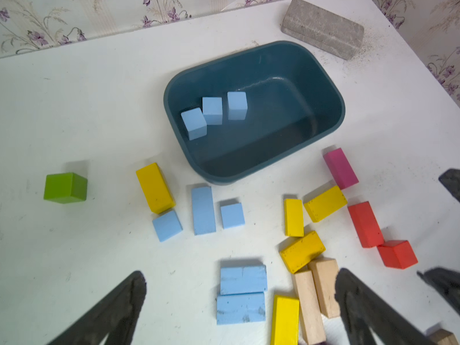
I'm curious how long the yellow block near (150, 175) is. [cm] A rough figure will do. 6
